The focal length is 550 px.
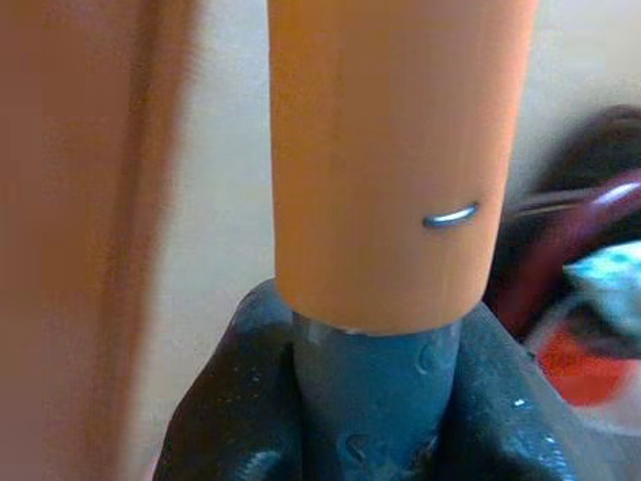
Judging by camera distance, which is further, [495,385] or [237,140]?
[237,140]

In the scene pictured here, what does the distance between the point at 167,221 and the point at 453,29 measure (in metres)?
0.51

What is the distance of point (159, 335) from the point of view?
2.075 feet

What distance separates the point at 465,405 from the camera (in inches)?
2.48

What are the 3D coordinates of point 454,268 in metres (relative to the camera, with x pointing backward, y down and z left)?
(-0.058, 0.003, -0.014)

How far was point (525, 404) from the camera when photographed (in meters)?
0.06

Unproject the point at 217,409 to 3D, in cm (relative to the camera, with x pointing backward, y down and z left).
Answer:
(-6.1, 1.9, 1.2)

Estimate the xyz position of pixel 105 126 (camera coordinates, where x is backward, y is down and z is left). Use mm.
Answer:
(-460, -95, 179)

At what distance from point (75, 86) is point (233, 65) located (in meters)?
0.13

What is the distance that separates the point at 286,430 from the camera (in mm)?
62

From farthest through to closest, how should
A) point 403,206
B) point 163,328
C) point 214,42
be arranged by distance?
point 163,328 → point 214,42 → point 403,206

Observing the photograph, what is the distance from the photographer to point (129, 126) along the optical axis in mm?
470

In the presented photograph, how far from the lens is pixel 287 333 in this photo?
0.228 feet

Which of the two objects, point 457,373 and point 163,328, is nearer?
point 457,373

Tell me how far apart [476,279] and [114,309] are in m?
0.57

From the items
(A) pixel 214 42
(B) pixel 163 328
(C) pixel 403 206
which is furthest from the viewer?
(B) pixel 163 328

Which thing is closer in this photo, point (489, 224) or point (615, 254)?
point (489, 224)

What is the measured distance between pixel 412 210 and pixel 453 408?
0.082 ft

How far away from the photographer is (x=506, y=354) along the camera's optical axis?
0.07 metres

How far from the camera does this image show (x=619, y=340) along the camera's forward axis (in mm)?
671

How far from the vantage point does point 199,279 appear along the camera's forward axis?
2.003ft

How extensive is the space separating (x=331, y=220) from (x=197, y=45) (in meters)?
0.45

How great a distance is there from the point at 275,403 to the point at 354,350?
12 millimetres
